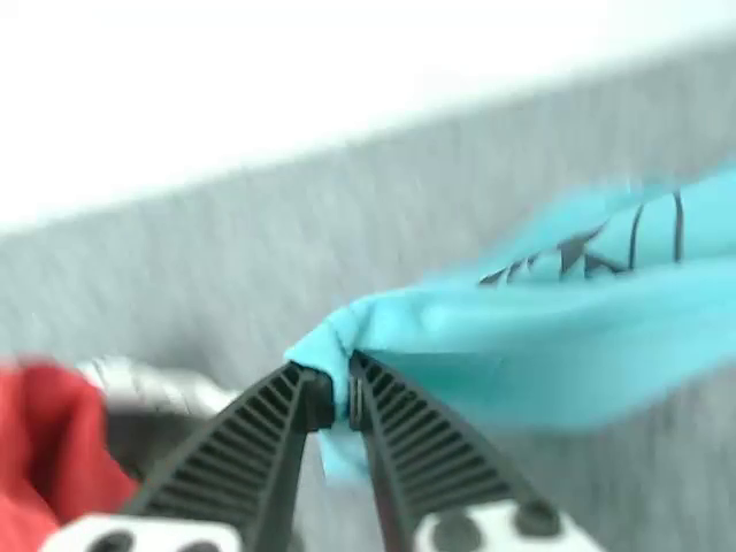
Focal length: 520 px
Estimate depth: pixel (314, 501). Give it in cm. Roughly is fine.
33cm

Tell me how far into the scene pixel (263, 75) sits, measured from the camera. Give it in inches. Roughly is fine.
16in

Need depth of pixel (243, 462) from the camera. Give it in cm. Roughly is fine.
9cm

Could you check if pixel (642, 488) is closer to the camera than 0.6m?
yes

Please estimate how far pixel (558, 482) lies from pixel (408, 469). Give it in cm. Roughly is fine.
27cm

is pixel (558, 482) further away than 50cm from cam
no

